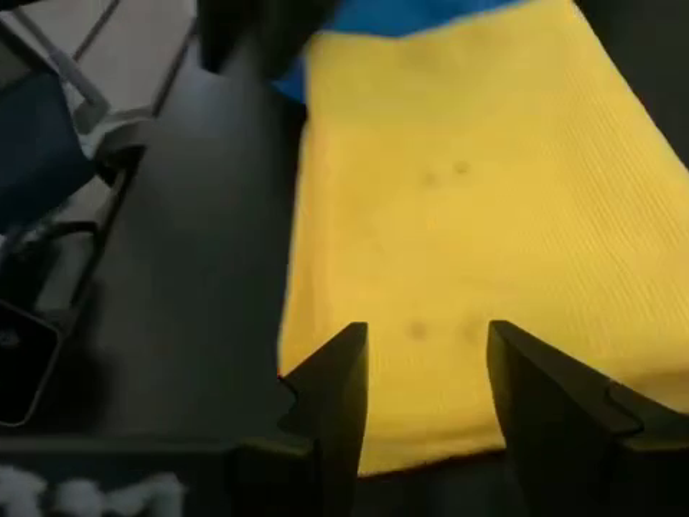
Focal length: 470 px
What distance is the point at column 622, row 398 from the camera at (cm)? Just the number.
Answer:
6.5
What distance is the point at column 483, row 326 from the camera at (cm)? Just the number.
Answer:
15.4
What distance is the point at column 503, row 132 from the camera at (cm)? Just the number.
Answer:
19.5
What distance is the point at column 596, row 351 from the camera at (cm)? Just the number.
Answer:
13.3
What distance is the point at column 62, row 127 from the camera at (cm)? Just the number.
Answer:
95.1
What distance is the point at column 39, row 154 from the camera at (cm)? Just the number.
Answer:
91.7
